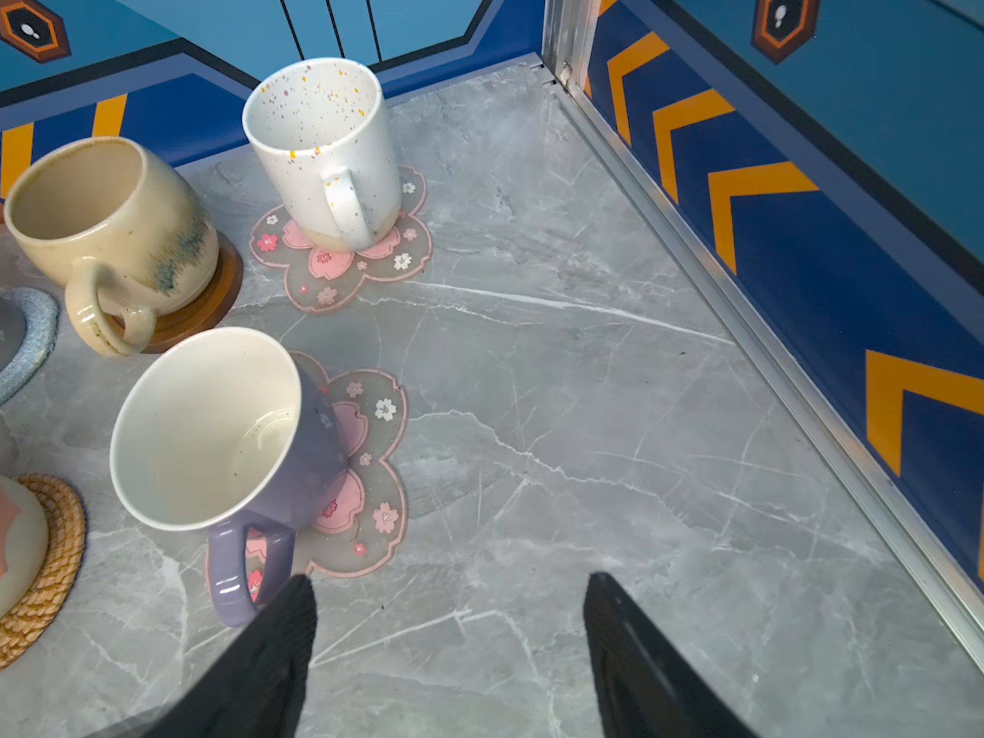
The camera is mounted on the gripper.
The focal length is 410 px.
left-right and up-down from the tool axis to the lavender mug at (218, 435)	left by 14.2 cm / down by 6.1 cm
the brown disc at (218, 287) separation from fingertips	30.1 cm
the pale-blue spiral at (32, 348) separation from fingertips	39.2 cm
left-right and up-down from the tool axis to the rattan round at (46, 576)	left by 24.0 cm / down by 12.8 cm
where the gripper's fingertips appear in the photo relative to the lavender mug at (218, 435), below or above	below
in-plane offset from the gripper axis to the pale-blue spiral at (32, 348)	left by 32.1 cm / down by 4.5 cm
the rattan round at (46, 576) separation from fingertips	29.0 cm
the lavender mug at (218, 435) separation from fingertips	20.9 cm
